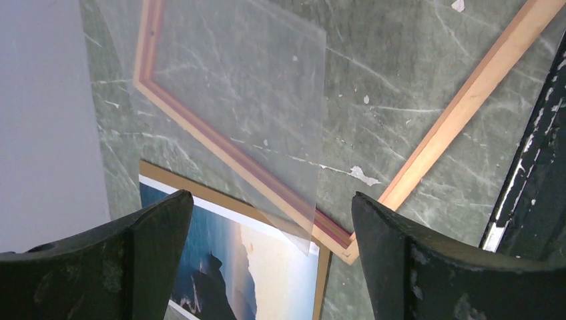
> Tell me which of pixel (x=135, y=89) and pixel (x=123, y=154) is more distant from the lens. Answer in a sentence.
Pixel (x=123, y=154) is farther.
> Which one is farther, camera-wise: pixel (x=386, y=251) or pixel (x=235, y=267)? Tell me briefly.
Pixel (x=235, y=267), I'd say.
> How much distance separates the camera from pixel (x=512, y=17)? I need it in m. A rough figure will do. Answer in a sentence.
It's roughly 0.22 m from the lens.
